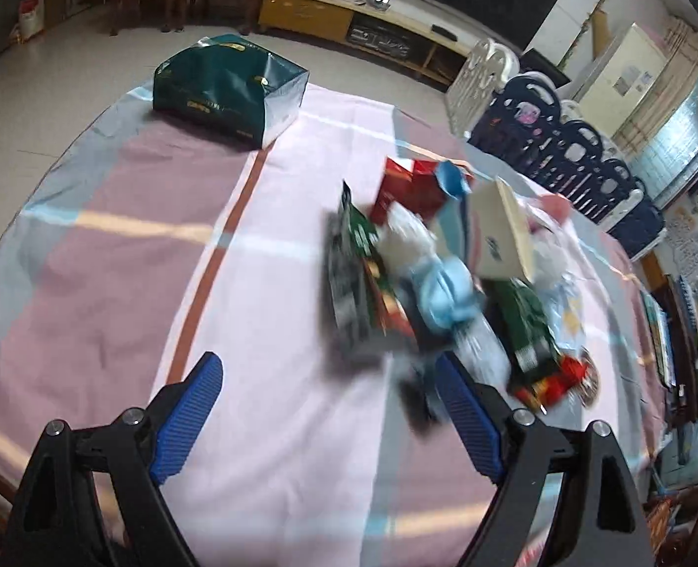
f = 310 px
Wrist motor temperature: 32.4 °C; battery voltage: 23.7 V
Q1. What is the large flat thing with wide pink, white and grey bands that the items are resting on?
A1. It is a striped and checked cloth covering the surface.

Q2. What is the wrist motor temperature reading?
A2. 32.4 °C

Q3. I'd like to know how much farther the dark green gift bag at (226, 84) is than the striped tablecloth at (265, 426) from where the camera is. (in centimetres)
A3. 6.4

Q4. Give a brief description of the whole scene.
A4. Two gripper fingers with blue ridged pads reach over a cloth-covered surface in a room. A pile of mixed packets and crumpled wrappers sits right of centre, with a dark green package by itself at the upper left. Behind them are a low wooden cabinet and a row of dark blue and white chairs.

Q5. the depth at the green packet at (352, 273)? (in centimetres)
A5. 19.7

